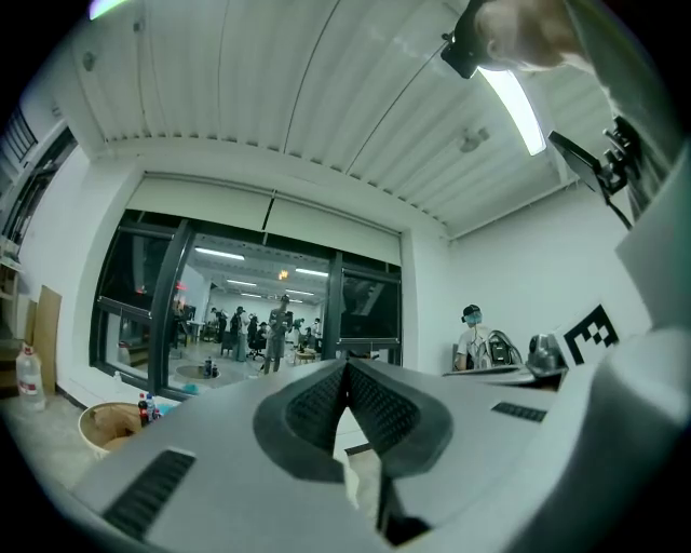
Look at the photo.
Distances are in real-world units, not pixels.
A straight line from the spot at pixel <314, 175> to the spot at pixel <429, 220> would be 172 cm long.
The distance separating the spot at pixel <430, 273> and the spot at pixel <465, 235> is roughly 107 cm.
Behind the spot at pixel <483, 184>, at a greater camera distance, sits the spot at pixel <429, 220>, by 75 cm.
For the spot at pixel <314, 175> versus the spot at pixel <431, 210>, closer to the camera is the spot at pixel <314, 175>.
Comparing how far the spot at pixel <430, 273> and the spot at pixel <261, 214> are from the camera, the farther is the spot at pixel <430, 273>.
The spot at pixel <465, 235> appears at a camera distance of 224 cm.
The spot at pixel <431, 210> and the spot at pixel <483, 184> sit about 78 cm from each other.
